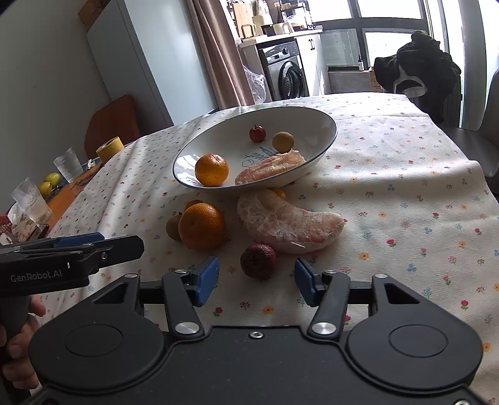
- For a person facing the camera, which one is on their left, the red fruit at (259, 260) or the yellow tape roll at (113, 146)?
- The red fruit
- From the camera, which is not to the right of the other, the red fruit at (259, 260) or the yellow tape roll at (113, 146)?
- The yellow tape roll
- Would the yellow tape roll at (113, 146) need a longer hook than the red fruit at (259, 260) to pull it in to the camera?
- Yes
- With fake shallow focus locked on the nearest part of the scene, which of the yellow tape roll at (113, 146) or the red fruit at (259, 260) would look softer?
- The yellow tape roll
